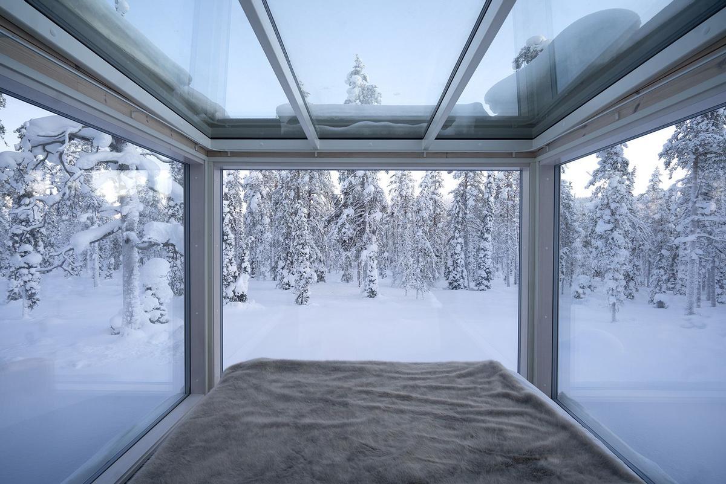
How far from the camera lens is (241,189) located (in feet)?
11.3

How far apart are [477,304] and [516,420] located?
199cm

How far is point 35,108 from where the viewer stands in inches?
64.4

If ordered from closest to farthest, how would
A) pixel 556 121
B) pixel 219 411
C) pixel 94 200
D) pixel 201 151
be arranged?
pixel 219 411, pixel 94 200, pixel 556 121, pixel 201 151

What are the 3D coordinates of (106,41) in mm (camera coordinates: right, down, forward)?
(-1256, -984, 1578)

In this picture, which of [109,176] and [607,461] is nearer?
[607,461]

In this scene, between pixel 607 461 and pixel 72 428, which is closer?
pixel 607 461

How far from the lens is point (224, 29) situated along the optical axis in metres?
1.64

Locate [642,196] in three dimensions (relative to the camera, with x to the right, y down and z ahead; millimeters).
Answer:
(1819, -295, 2094)

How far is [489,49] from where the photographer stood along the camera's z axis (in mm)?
1746

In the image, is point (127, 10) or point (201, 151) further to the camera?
point (201, 151)

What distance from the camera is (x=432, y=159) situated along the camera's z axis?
311 centimetres

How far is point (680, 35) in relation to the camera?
1448 millimetres

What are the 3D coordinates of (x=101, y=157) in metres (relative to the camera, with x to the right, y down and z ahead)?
(-1.73, -0.56, 2.12)

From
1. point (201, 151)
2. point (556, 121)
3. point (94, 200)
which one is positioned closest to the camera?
point (94, 200)

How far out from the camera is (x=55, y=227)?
1776 mm

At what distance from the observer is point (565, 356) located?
2.87m

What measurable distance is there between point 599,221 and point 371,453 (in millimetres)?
2350

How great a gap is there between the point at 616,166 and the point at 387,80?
5.77ft

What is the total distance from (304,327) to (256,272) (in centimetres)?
82

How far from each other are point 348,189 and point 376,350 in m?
1.84

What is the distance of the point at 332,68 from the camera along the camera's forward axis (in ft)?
6.21

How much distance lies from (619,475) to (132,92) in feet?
10.0
